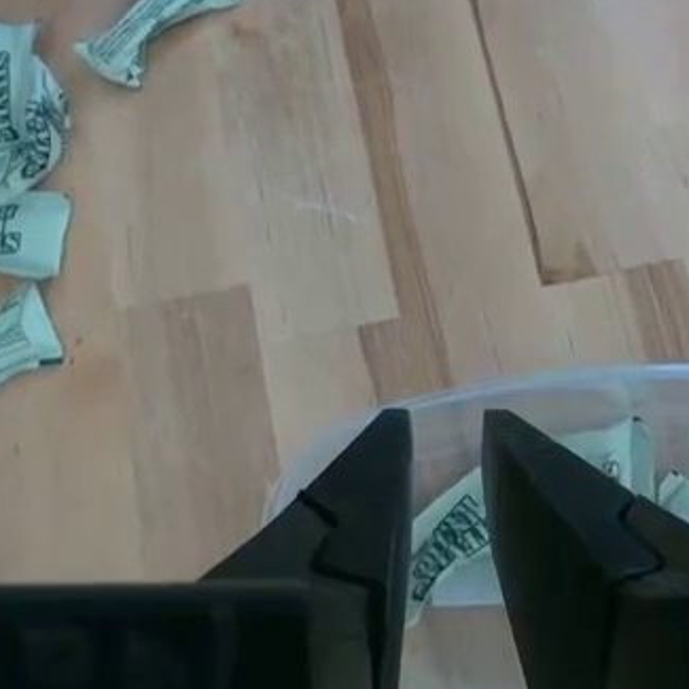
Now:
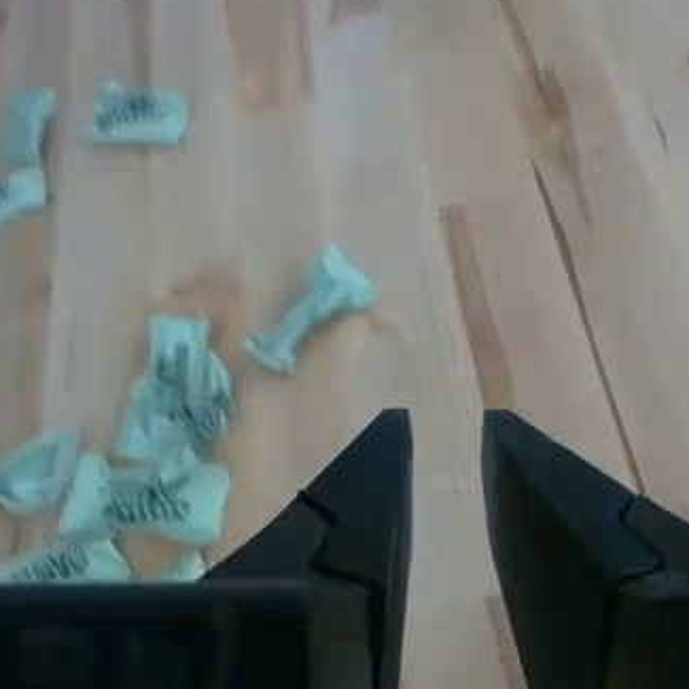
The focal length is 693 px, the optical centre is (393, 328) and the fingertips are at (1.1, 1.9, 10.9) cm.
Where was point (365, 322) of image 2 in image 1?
[225, 27]
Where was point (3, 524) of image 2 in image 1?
out of view
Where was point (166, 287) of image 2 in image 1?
out of view
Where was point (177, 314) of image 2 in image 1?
out of view
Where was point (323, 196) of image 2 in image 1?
out of view
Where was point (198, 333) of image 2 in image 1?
[20, 40]
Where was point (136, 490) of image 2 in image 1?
out of view
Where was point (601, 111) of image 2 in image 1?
out of view
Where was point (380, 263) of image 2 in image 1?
out of view
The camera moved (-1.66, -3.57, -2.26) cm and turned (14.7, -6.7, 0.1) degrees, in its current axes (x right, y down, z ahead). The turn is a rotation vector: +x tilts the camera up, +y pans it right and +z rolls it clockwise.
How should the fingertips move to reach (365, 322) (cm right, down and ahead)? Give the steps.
Match in image 1: (225, 27)
Lens distortion: small
Corrected for the turn = (225, 27) rotated by (-14.7, 6.7, -0.1) degrees = (318, 225)
Shift in y = 225 - 322 = -97 px
Pixels from centre = 225 - 328 = -103 px
Depth = (focal length * move down - pixels from centre * move ahead) / shift = (693 * (-3.57) - (-103) * (-2.26)) / (-97) = (-2474.01 - 232.78) / (-97) = -2706.79 / (-97) = 27.9 cm
Right of the camera = (x - centre x) * depth / focal length = (365 - 393) * 27.9 / 693 = -1.1 cm
Down from the camera = (y - centre y) * depth / focal length = (322 - 328) * 27.9 / 693 = -0.2 cm
Offset = (right, down, depth) - fingertips = (-1.1, -0.2, 27.9) - (1.1, 1.9, 10.9) = (-2.2, -2.1, 17.0) cm
Would the fingertips close on that exact spot? no
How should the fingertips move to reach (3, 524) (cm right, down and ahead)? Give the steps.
Match in image 1: out of view, so can't triangulate
Depth ≈ 26.2 cm
Right of the camera ≈ -14.9 cm
Down from the camera ≈ 7.5 cm
Offset = (right, down, depth) - fingertips = (-14.9, 7.5, 26.2) - (1.1, 1.9, 10.9) = (-16.0, 5.6, 15.3) cm
Would the fingertips close on that exact spot? no
